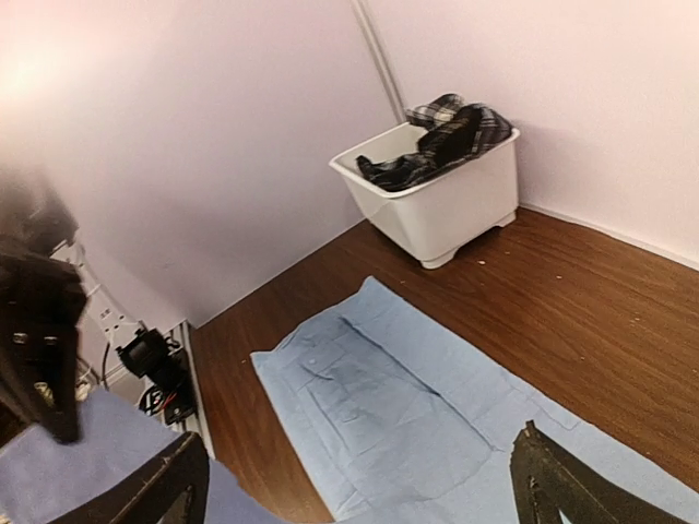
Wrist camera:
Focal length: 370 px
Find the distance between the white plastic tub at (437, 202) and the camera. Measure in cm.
about 56 cm

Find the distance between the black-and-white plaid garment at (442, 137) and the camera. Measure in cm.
about 49 cm

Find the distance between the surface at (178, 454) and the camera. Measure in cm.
about 8 cm

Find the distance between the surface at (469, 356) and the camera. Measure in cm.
about 45 cm

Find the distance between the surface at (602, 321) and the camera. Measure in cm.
about 41 cm

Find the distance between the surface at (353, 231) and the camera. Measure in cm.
about 86 cm

